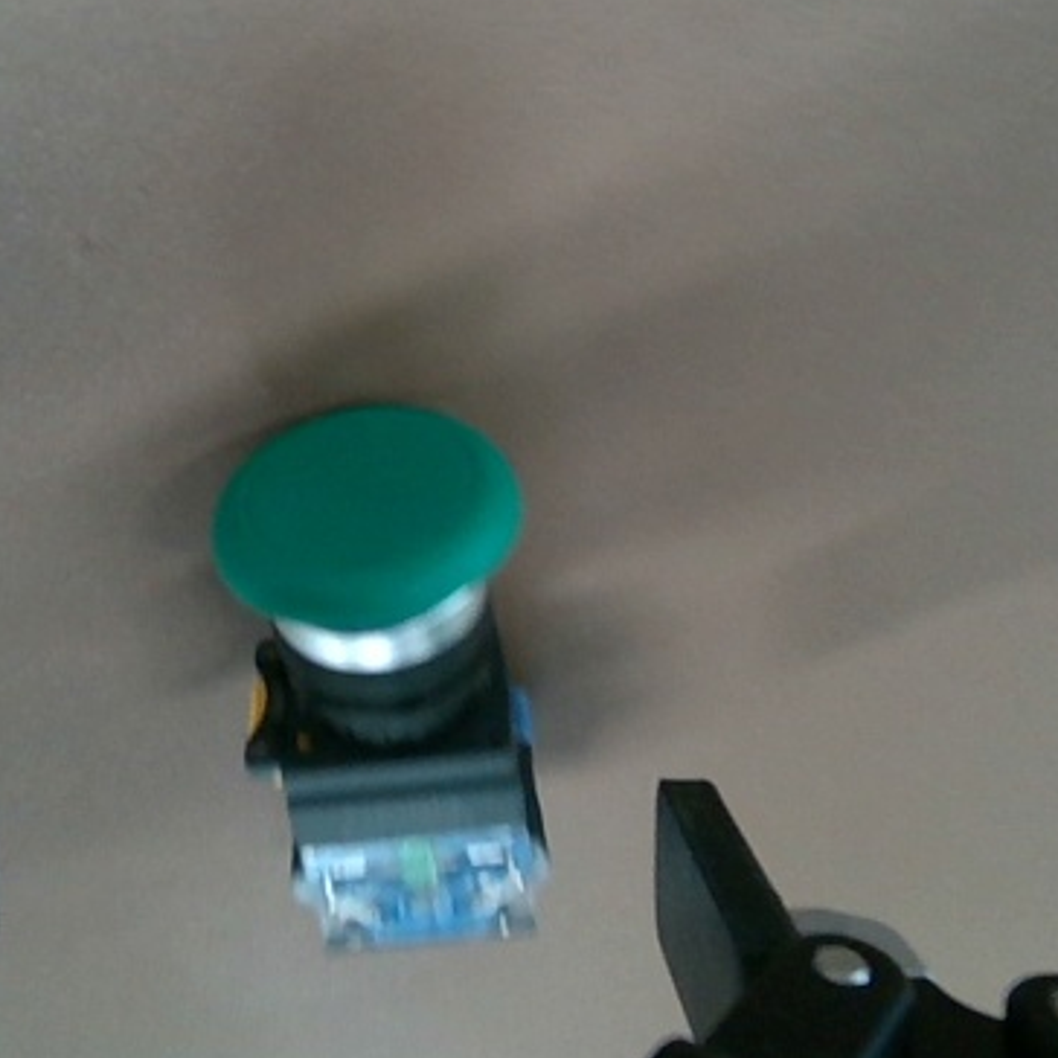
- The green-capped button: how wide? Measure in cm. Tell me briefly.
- 3.7 cm
